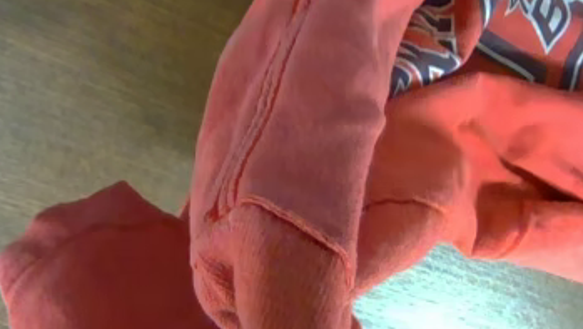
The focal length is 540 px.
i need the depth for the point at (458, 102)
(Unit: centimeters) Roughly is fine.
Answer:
24 cm
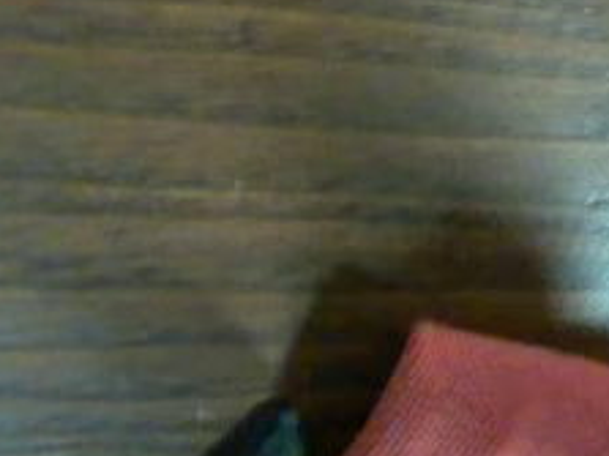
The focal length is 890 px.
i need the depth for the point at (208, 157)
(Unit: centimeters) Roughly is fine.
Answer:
9 cm
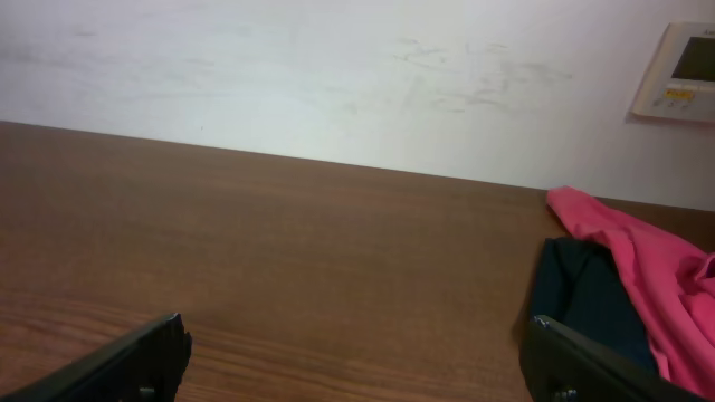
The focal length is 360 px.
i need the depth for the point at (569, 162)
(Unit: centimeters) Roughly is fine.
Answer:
59 cm
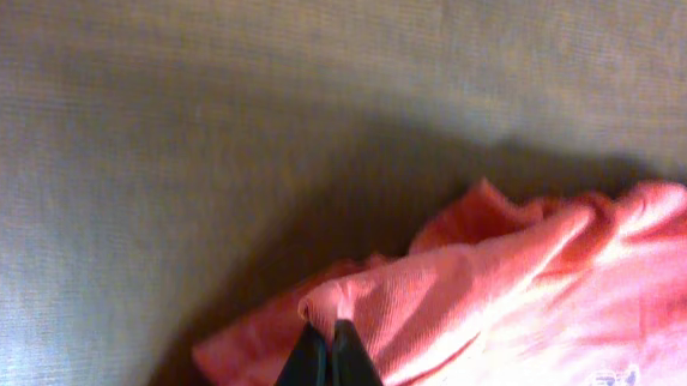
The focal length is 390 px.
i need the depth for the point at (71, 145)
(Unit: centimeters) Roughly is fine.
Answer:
14 cm
